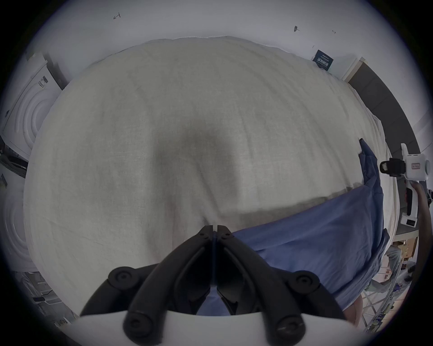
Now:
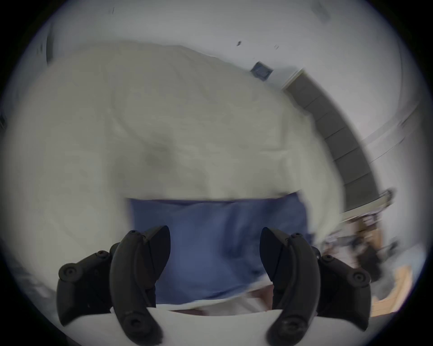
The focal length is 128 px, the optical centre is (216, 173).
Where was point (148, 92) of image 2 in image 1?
[228, 124]
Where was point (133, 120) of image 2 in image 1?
[230, 207]
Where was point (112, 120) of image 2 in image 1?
[182, 209]
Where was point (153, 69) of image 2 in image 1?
[209, 68]
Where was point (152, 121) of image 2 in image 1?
[264, 204]
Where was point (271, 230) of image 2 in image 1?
on the gripper
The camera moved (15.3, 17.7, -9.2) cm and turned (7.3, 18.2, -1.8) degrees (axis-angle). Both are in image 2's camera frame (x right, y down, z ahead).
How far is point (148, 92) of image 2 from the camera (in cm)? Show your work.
Match in image 1: (228, 124)
Lens distortion: too large to triangulate
Depth by eye ~ 28.0 cm
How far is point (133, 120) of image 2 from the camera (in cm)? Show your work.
Match in image 1: (230, 207)
Lens distortion: too large to triangulate
Depth by eye ~ 23.1 cm
